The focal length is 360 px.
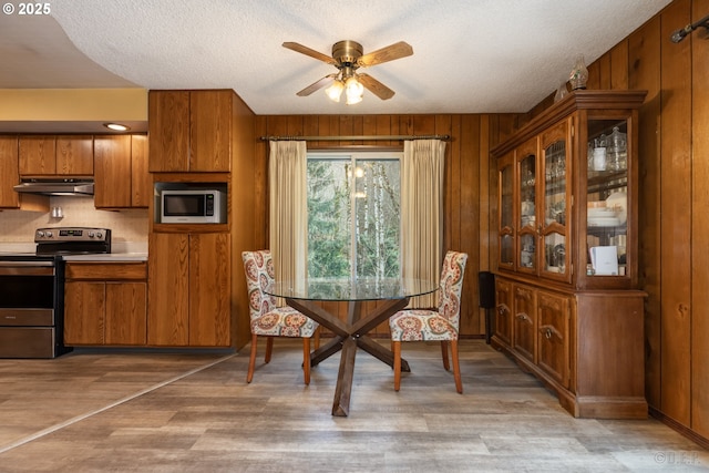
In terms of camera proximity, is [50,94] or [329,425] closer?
[329,425]

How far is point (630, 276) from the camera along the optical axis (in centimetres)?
221

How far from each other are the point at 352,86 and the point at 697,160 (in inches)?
76.0

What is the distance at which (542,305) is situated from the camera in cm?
262

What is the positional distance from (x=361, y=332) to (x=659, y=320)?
1853mm

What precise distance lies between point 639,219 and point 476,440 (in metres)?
1.71

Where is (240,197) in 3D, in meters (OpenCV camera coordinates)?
(-1.12, -0.38, 3.57)

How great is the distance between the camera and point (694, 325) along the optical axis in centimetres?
192

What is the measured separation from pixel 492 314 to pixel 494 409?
1.54 m

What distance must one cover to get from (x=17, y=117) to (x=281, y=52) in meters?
2.73

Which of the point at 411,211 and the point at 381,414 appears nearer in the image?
the point at 381,414

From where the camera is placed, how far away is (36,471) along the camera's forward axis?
1.68m

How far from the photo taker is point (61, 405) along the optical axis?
92.3 inches

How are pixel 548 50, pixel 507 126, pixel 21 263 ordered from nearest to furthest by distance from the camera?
1. pixel 548 50
2. pixel 21 263
3. pixel 507 126

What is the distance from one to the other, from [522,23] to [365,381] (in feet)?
8.68

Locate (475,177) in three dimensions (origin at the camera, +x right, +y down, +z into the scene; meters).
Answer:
(1.31, -0.64, 3.93)

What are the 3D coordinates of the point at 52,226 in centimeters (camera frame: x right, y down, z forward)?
(-330, -11, 396)

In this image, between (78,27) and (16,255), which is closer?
(78,27)

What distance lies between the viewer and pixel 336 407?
2215 millimetres

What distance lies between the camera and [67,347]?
339cm

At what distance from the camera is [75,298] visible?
3334 mm

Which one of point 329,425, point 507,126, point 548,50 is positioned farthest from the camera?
point 507,126

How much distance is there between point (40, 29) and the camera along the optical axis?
2422 mm
